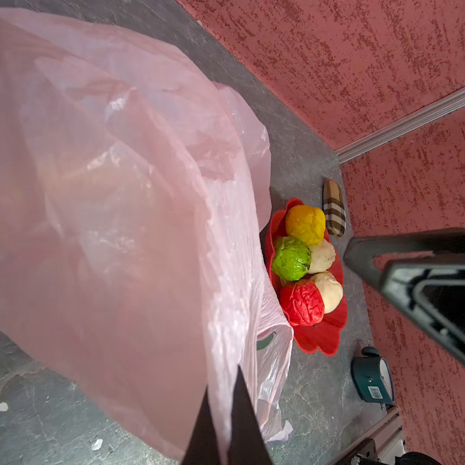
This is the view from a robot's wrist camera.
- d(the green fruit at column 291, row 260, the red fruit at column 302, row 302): 2.5 inches
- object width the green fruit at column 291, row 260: 2.4 inches
